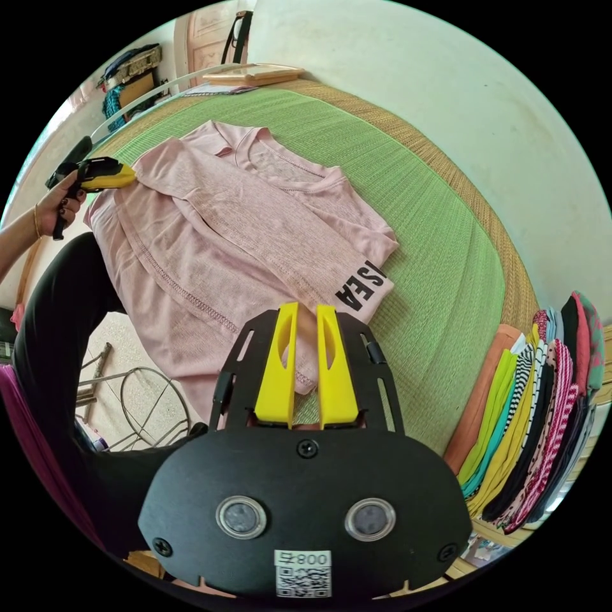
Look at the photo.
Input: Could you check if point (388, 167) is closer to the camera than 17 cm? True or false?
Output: false
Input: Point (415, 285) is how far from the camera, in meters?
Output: Depth: 0.339 m.
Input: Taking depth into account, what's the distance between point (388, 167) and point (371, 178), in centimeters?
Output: That's roughly 11.4 cm.
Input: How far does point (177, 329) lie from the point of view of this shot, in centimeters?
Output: 22.6 cm.
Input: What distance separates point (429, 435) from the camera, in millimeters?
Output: Approximately 285 mm.
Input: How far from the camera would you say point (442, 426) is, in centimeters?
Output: I'd say 29.5 cm.
